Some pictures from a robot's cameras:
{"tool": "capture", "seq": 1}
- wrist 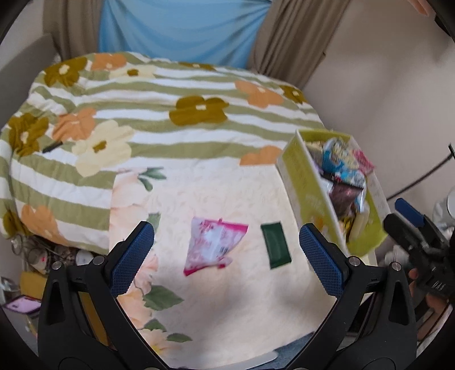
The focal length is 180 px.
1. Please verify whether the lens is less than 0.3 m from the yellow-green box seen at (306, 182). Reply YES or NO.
NO
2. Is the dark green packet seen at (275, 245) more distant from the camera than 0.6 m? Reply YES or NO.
NO
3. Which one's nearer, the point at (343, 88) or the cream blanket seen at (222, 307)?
The cream blanket seen at (222, 307)
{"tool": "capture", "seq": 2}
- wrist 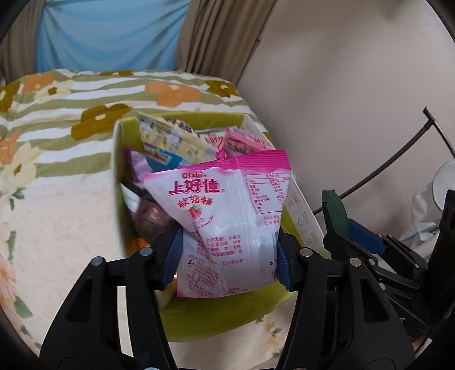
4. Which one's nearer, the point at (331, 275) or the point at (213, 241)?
The point at (331, 275)
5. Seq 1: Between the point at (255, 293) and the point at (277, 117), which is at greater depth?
The point at (277, 117)
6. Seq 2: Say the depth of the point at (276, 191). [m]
0.107 m
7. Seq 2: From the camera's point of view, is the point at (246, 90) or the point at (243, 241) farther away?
The point at (246, 90)
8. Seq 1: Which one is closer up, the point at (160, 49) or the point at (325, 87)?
The point at (160, 49)
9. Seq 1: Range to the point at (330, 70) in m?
1.090 m
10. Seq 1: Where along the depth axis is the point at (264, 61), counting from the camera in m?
1.204 m
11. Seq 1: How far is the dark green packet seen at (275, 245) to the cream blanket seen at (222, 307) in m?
0.177 m
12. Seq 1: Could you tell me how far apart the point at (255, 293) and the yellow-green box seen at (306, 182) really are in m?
0.259 m
